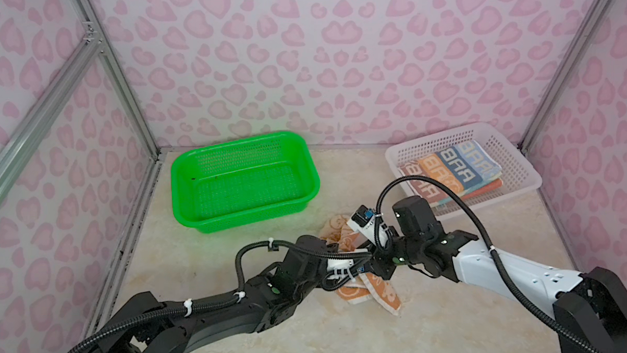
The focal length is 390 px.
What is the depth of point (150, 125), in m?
1.202
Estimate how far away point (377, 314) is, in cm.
88.6
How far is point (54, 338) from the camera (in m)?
0.827
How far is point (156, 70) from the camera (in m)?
1.051
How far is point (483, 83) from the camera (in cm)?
109.6
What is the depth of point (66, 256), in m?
0.869
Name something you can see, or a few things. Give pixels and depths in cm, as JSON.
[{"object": "green plastic basket", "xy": [215, 187], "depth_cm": 113.6}]
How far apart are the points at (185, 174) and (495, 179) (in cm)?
86.8
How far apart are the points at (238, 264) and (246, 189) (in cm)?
50.2
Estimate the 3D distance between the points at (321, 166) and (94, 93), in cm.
63.3
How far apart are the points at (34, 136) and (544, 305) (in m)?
0.879
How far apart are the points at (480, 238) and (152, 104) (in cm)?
95.6
